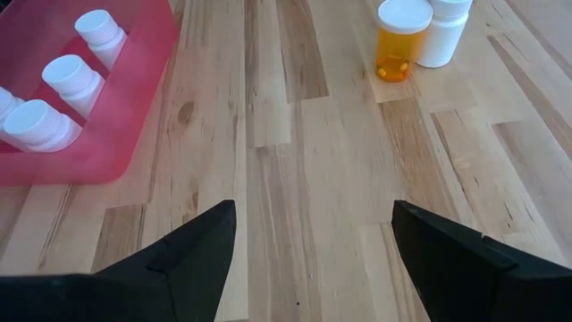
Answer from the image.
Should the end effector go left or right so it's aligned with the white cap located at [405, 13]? Horizontally, the white cap located at [405, 13] is offset from the gripper to the right.
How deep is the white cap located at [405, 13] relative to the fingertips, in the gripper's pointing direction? Depth-wise, along the approach, the white cap located at [405, 13] lies in front of the fingers by 0.18m.
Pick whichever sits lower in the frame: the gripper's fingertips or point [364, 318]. In the frame, point [364, 318] appears lower than the gripper's fingertips.
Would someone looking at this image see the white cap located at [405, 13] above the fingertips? Yes.
